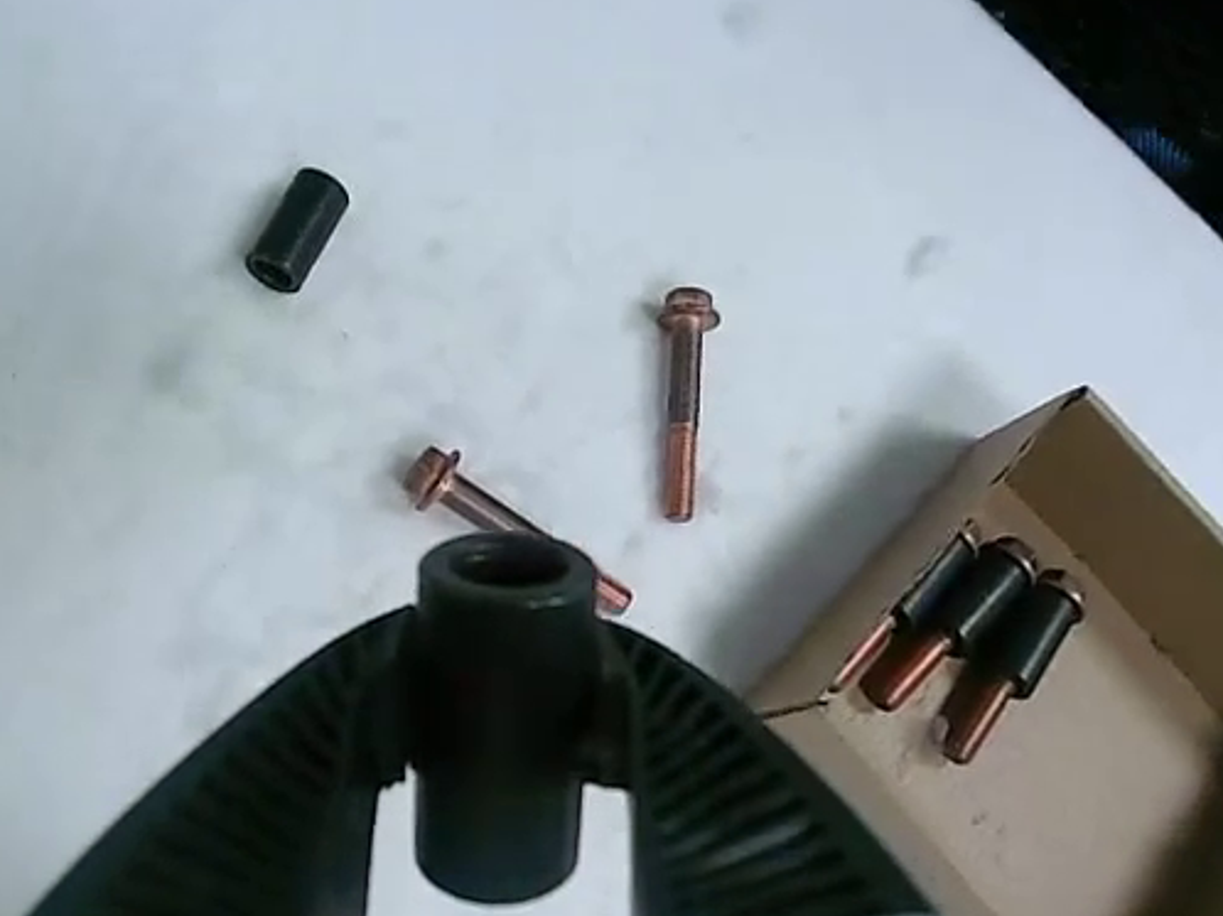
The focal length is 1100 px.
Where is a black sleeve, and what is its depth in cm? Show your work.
Position in the image: (504, 706)
Edges: (506, 534), (527, 900)
Apparent size = sqrt((527 - 506)^2 + (900 - 534)^2) = 367 px
Actual size: about 4.1 cm
Distance = focal length * actual size / apparent size = 1100 * 4.1 / 367 = 12.3 cm
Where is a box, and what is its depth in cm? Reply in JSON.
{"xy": [1123, 622], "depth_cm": 37.0}
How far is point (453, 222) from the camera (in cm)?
34.8
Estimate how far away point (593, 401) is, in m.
0.34
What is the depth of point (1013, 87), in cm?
44.0
